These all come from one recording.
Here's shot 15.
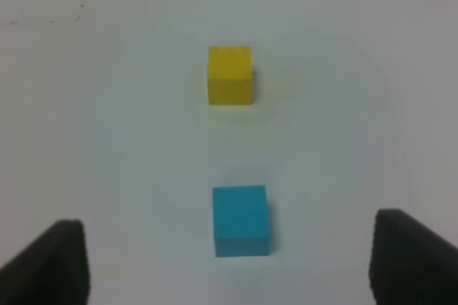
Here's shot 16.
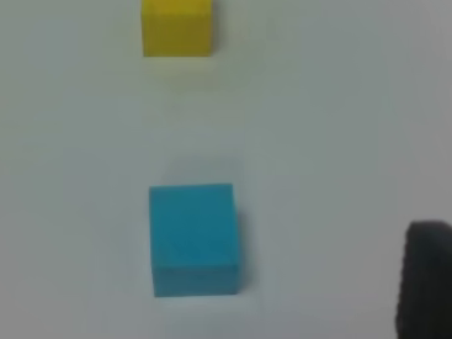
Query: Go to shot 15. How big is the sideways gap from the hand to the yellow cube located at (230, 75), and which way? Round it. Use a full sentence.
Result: The side-to-side move that centers the gripper on the yellow cube located at (230, 75) is 1 inch to the right.
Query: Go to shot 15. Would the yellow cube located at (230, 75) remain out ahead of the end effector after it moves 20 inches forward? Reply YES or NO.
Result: NO.
